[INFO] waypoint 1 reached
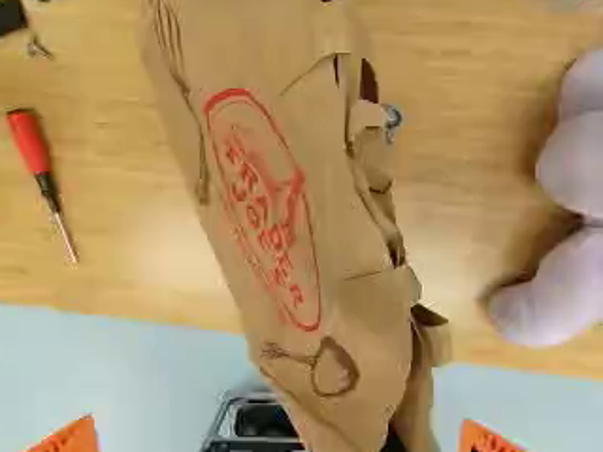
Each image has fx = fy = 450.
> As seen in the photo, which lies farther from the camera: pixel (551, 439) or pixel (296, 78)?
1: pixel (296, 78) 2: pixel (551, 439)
2
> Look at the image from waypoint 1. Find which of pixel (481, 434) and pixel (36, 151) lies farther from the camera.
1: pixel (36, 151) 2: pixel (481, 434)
1
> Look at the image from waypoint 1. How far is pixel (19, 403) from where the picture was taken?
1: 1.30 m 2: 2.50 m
1
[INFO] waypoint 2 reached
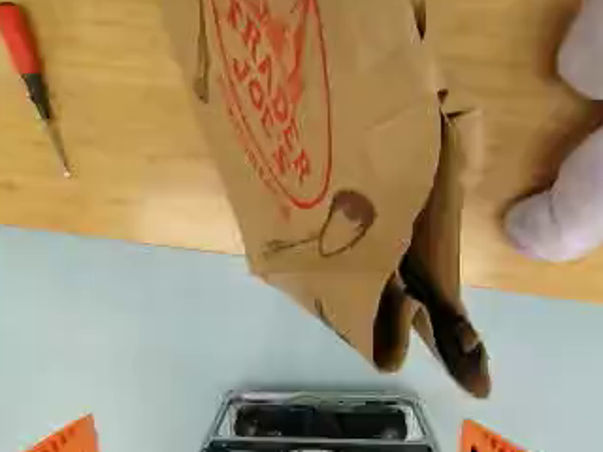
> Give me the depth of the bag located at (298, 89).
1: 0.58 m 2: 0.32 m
2
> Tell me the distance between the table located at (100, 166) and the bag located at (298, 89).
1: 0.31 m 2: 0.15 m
1
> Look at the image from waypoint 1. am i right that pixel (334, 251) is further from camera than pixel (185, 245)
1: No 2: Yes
1
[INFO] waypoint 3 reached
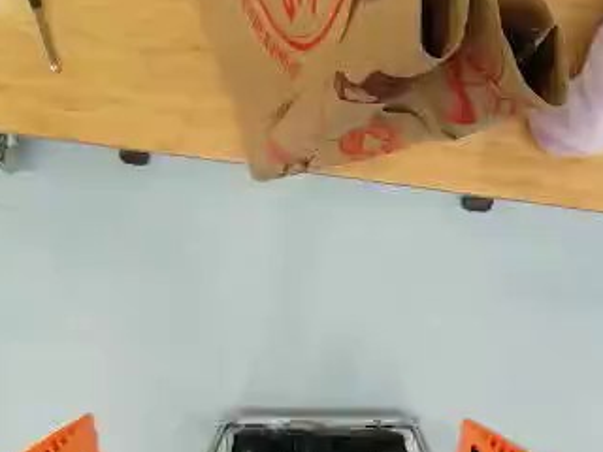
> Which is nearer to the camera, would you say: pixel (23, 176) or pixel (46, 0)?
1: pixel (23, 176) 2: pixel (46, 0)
2
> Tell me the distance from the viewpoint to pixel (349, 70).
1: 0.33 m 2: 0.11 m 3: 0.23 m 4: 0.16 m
3
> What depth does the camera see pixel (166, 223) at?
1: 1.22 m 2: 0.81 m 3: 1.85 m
1
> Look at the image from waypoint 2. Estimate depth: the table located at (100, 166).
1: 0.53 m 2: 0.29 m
1
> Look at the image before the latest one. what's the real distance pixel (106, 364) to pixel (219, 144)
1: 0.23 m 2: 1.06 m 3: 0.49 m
2
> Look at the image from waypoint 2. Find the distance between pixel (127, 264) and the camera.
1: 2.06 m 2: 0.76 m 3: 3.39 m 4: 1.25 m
4
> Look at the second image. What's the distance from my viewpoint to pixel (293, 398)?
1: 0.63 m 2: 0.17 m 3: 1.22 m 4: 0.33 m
3
